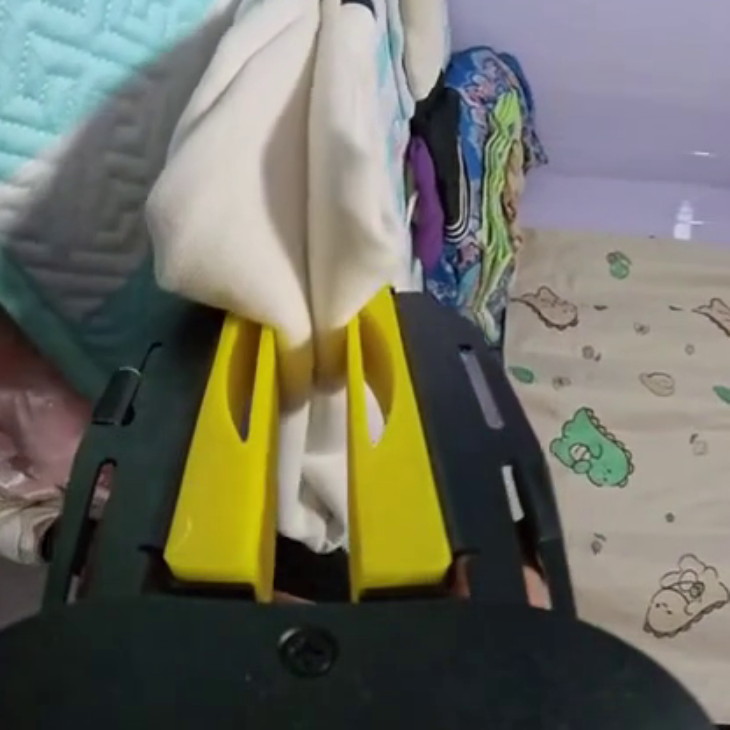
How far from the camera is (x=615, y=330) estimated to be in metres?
1.892

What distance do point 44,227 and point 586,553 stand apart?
1.796 meters

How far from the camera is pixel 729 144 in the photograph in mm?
2040

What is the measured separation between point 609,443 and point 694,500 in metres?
0.393

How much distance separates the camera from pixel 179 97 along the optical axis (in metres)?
0.254

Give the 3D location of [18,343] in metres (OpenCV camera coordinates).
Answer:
(-0.219, -0.006, 0.267)

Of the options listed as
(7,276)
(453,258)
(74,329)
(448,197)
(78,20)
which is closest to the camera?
(78,20)

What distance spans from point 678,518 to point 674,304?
89.9cm

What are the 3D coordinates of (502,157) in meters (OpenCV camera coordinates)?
(0.537, -0.769, 1.723)

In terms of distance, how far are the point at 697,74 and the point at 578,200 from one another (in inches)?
34.94

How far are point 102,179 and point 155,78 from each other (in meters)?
0.067

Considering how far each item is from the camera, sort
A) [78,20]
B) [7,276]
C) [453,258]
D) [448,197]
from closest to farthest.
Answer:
[78,20], [7,276], [448,197], [453,258]

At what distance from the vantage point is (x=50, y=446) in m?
0.355

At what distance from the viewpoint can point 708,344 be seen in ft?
5.874

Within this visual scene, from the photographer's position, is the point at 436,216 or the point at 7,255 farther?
the point at 436,216

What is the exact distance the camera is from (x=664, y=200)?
7.396 ft

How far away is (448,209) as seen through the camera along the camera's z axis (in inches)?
48.64

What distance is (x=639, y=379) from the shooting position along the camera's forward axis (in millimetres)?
1775

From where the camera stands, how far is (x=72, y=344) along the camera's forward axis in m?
0.278

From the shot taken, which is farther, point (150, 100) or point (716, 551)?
point (716, 551)

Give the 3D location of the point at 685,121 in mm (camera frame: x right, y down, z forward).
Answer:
(1665, -1140, 2007)

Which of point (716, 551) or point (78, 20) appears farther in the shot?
point (716, 551)

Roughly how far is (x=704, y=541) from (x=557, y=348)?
926mm
